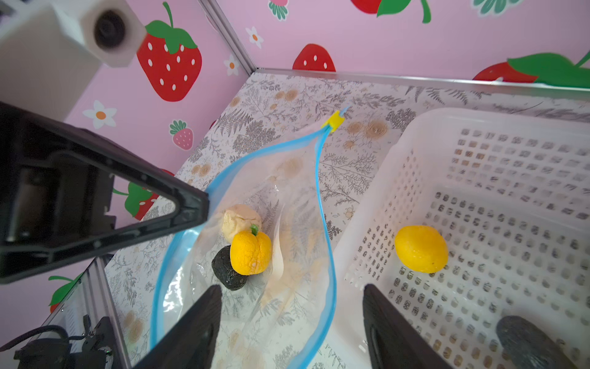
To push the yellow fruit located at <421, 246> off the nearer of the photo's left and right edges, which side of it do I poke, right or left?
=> left
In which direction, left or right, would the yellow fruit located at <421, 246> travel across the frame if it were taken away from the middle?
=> right
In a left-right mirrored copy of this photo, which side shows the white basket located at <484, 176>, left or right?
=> left
